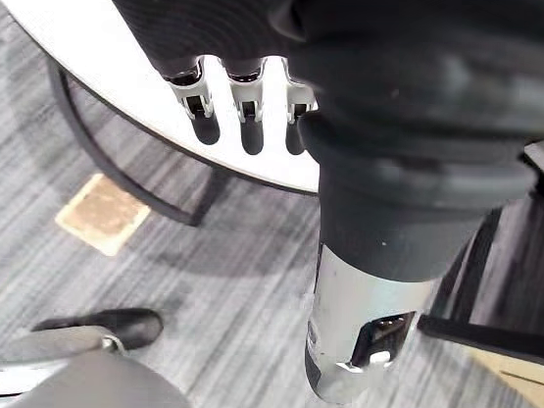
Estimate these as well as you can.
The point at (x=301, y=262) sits 65.2 centimetres from the camera.
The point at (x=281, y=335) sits 59.6 centimetres from the camera.
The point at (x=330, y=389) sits 10.6 centimetres from the camera.
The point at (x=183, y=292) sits 57.7 centimetres from the camera.
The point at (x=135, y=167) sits 61.0 centimetres from the camera.
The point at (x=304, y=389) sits 57.7 centimetres from the camera.
